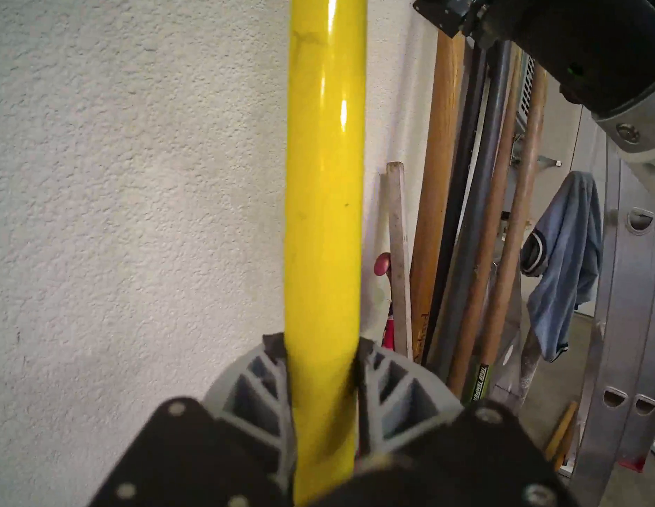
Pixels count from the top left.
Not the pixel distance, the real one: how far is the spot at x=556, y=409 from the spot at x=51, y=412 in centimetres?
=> 153.0 centimetres
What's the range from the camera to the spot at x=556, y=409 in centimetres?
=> 117.5 centimetres
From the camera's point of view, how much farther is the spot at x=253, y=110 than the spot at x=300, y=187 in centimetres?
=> 16.2 centimetres
